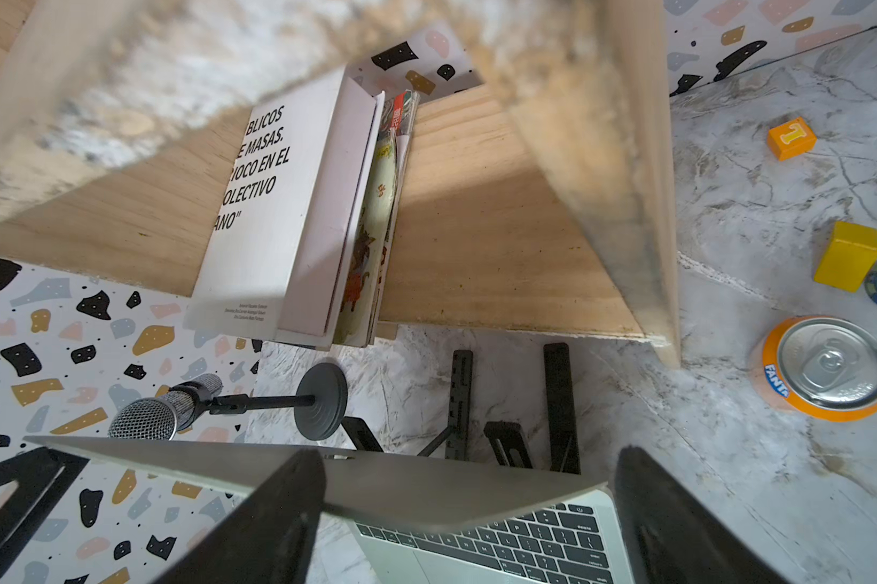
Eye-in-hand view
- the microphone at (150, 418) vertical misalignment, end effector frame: down 0.190m
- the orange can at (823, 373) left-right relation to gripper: right
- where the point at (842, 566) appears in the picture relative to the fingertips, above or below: below
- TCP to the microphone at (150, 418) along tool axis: 0.179m
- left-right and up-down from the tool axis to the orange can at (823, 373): right 0.224m, then down 0.075m
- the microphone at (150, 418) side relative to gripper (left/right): left
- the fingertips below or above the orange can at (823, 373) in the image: below
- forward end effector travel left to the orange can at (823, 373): 0.115m
